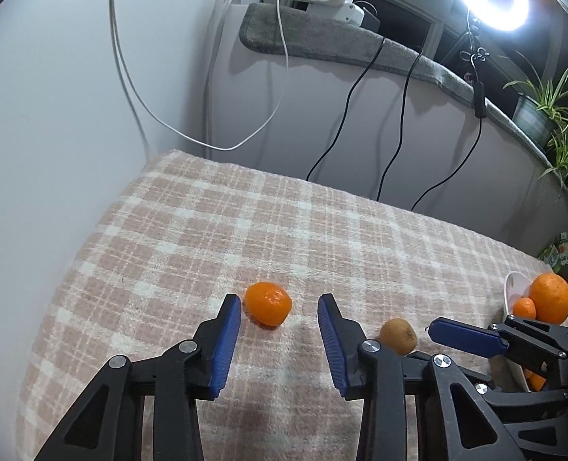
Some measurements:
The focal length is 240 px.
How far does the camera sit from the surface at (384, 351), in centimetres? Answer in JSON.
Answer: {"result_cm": 7.3}
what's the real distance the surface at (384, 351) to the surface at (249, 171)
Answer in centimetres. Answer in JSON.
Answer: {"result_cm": 21.8}
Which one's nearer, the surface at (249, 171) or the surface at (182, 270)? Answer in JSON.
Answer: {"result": "surface at (182, 270)"}
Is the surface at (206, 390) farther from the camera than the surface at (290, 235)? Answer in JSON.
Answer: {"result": false}
